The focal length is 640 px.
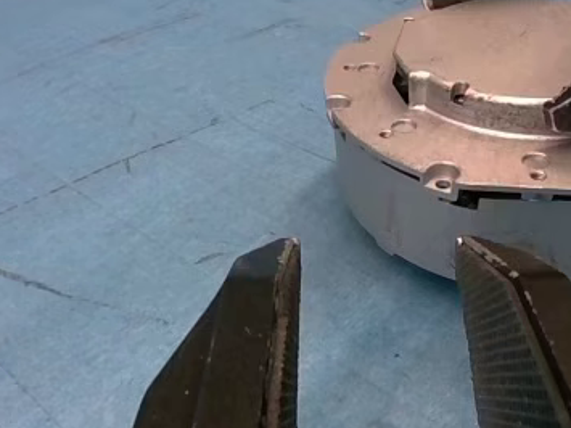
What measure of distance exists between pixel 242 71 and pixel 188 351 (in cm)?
17.9

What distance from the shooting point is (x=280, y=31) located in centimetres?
26.2

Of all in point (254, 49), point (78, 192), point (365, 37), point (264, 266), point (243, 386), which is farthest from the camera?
point (254, 49)

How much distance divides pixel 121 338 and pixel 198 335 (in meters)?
0.076

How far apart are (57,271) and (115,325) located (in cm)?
2.7

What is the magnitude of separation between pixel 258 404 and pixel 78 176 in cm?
14.9

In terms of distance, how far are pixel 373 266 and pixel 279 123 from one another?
73 millimetres

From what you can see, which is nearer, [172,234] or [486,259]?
[486,259]

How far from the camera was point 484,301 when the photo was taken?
0.086 m

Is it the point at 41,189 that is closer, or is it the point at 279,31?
the point at 41,189

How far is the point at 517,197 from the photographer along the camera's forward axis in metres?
0.109

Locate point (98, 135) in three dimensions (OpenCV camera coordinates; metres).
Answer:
(-0.061, -0.026, 0.212)

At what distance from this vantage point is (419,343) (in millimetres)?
133

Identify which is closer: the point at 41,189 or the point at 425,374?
the point at 425,374

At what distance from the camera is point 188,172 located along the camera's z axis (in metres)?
0.191

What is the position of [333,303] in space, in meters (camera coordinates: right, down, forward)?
(0.011, 0.020, 0.145)

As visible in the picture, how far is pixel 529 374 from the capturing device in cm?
6.7

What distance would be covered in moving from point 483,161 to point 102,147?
0.133 metres

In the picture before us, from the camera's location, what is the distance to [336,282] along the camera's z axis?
0.492ft

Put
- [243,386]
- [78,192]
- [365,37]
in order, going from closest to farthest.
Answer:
[243,386]
[365,37]
[78,192]

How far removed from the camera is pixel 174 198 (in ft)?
0.595

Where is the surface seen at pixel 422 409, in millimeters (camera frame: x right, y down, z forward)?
(27, 38, 121)

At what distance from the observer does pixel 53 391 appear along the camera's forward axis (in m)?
0.135
